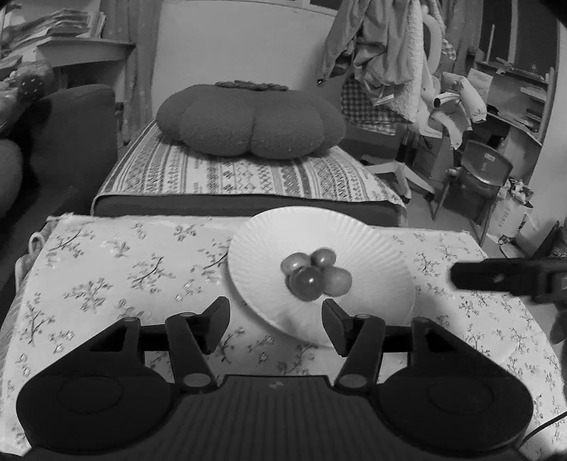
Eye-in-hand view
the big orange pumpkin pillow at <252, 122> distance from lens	0.375 meters.
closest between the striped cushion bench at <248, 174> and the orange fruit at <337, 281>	The orange fruit.
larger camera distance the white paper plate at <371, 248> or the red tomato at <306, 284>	The white paper plate.
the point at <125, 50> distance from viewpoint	1.133 meters.
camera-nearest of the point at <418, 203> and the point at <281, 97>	The point at <281, 97>.
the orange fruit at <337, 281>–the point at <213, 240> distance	0.165 meters.
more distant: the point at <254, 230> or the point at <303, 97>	The point at <303, 97>.
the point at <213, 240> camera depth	0.340 meters.
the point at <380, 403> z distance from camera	0.048 meters.
